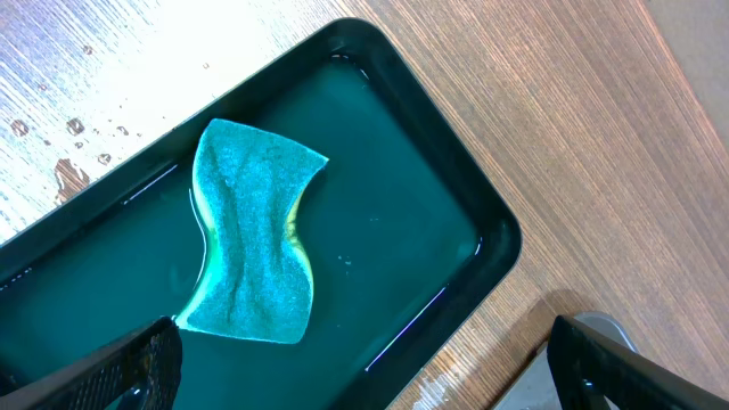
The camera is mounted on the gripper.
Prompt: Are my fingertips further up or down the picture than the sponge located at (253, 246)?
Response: Down.

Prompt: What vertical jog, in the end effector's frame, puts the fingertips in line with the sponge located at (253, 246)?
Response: 32 mm down.

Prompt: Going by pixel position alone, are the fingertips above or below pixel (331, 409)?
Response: Above.

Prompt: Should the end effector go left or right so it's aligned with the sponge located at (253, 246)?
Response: Left.

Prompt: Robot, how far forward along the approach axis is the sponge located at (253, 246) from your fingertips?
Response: 94 mm.

